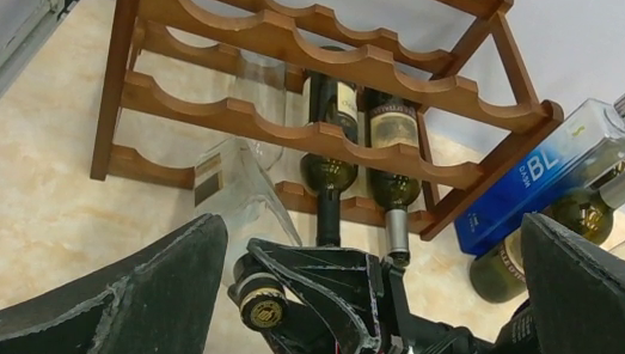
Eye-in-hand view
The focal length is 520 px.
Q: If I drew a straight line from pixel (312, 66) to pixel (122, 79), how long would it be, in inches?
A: 6.5 inches
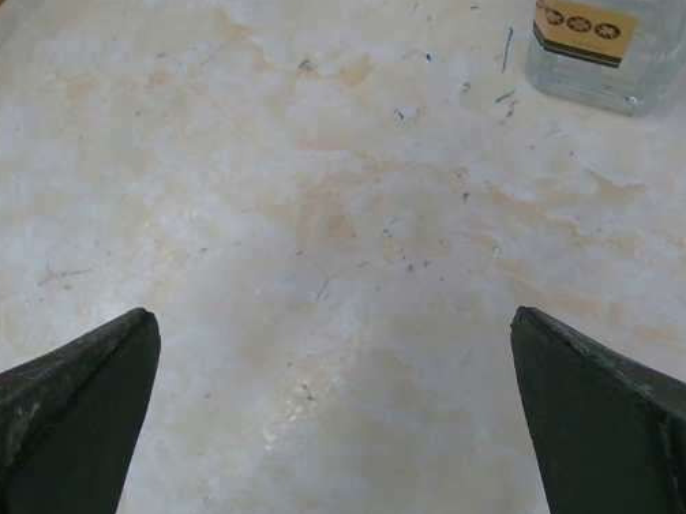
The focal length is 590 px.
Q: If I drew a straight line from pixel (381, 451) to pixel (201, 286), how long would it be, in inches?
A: 4.7 inches
